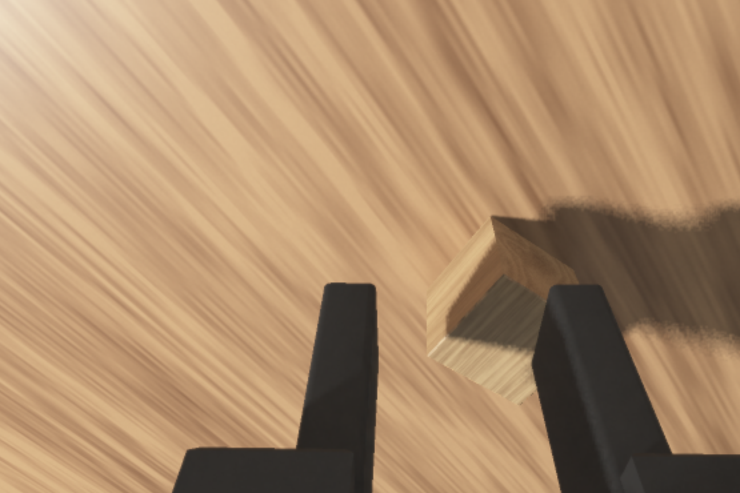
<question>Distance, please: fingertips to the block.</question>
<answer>0.016 meters</answer>
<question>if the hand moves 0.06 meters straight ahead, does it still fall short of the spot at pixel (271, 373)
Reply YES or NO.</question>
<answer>NO</answer>
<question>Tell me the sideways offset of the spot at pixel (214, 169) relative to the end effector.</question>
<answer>0.054 meters left</answer>
